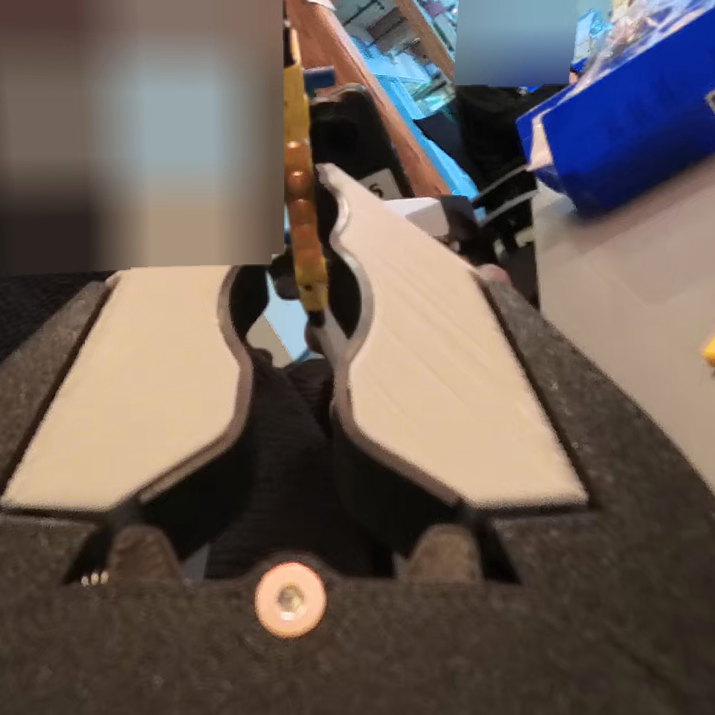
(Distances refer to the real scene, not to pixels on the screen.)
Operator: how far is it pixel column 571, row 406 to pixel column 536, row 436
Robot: 0.007 m.
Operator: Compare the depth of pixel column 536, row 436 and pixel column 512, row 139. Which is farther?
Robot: Pixel column 512, row 139.
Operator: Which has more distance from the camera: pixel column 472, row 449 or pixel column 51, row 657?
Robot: Pixel column 472, row 449.
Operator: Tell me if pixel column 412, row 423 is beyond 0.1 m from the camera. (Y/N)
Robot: N.
